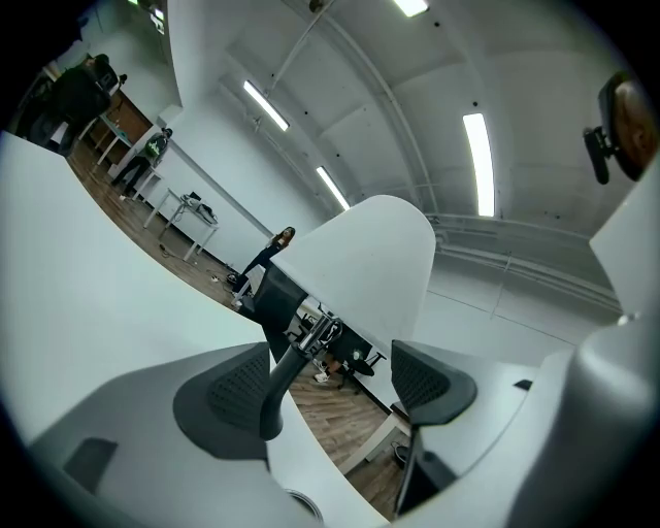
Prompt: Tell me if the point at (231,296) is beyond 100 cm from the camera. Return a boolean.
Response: True

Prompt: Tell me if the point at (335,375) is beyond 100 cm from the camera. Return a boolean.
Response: True

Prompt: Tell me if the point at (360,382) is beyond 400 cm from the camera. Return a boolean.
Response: False

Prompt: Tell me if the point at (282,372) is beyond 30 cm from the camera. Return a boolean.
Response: False

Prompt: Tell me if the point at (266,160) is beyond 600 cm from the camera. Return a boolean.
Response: False

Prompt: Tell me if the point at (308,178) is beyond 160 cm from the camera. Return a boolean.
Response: True

